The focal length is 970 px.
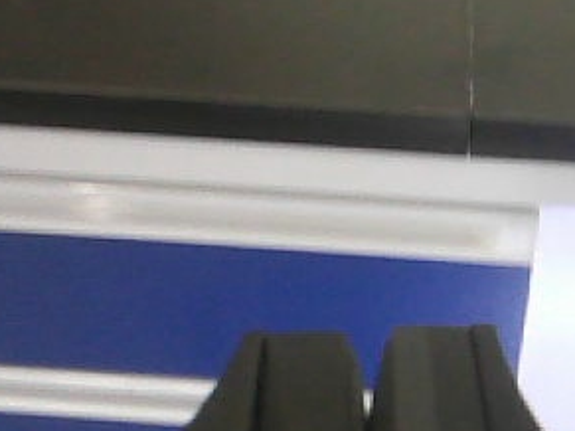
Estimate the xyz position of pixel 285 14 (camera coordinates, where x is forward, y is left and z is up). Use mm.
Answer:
(570, 1, 118)

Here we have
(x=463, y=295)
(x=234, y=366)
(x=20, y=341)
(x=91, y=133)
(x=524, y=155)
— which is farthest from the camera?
(x=20, y=341)

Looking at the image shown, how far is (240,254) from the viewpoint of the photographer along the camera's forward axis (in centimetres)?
56.2

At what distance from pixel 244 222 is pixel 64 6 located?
0.556 ft

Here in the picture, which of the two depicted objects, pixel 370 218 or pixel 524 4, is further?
pixel 524 4

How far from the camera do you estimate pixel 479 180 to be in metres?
0.494

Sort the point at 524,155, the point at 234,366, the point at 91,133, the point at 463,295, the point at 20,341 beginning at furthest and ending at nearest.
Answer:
the point at 20,341 > the point at 463,295 > the point at 91,133 > the point at 524,155 > the point at 234,366

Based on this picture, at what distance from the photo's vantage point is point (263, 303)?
57.9 centimetres

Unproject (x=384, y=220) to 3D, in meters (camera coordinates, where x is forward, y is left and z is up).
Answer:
(0.532, -0.053, -0.003)

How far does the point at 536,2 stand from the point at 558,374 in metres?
0.548

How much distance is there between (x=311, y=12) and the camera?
572mm

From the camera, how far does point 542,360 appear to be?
1.014m

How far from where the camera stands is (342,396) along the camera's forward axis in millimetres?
102

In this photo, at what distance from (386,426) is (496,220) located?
0.434m

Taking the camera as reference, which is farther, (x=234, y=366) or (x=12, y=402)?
(x=12, y=402)

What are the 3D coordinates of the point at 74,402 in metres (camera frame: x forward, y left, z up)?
(0.654, 0.137, -0.120)

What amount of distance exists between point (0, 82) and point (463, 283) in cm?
27.1

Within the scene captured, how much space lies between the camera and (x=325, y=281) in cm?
56.3

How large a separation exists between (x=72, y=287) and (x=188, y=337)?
0.075m

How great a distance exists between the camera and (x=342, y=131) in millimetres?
490

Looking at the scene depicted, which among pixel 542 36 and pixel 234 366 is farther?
pixel 542 36

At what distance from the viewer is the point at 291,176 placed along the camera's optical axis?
0.514 m
